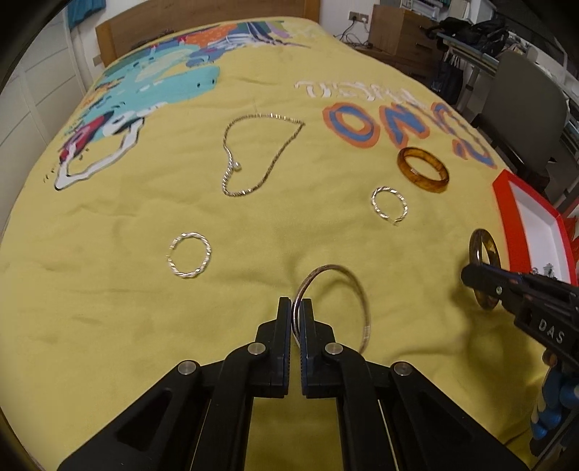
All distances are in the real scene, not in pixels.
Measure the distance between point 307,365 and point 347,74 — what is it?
0.578 meters

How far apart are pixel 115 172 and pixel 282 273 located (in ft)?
0.894

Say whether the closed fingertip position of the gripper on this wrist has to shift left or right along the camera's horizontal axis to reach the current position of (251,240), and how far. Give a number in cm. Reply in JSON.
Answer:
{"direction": "left", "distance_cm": 3.4}

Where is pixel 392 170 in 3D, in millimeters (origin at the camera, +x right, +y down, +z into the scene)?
(111, -87, 227)

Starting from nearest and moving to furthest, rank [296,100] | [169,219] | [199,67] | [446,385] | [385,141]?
[446,385]
[169,219]
[385,141]
[296,100]
[199,67]

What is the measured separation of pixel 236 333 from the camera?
143mm

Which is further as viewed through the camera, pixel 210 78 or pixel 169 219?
pixel 210 78

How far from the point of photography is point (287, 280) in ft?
0.531

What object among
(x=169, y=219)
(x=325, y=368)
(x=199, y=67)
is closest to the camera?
(x=325, y=368)

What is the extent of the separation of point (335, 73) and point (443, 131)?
0.949 feet

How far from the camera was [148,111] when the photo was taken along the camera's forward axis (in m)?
0.301

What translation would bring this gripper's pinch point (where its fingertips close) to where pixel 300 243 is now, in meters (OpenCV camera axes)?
(0.005, -0.037, 0.045)

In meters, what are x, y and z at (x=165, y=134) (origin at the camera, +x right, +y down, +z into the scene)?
(-0.185, -0.161, 0.252)

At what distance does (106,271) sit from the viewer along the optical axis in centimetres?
15.7

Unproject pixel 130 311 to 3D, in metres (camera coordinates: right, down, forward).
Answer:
(-0.137, 0.054, 0.144)

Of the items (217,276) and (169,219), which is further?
(169,219)

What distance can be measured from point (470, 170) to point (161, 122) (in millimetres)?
487

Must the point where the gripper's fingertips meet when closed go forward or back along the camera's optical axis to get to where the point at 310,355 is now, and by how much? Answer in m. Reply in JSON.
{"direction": "back", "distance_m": 0.053}

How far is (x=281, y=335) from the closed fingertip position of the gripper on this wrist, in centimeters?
4.1

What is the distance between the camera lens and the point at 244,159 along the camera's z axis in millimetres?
221

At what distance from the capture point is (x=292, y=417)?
0.379 ft

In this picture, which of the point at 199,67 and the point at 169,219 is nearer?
the point at 169,219

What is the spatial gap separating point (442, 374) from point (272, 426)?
0.451ft

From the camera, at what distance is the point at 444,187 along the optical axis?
0.222m

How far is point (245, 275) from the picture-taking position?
0.536 ft

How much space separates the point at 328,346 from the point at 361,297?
0.086 m

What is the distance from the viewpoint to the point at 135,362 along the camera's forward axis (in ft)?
0.409
